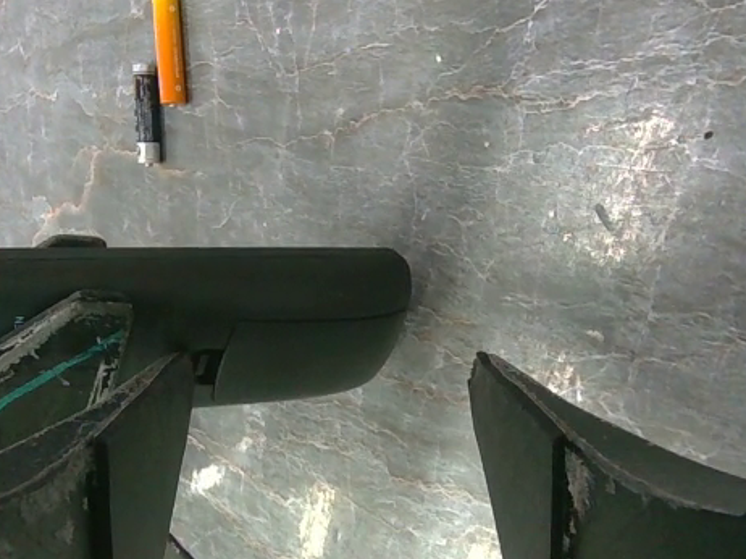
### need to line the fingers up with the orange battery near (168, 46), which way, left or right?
left

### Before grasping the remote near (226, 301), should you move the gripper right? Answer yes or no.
no

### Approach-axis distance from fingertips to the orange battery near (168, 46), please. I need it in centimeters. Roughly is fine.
about 16 centimetres

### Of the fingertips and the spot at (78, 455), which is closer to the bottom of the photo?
the spot at (78, 455)

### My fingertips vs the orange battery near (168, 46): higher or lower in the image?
lower

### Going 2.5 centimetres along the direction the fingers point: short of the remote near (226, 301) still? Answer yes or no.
no

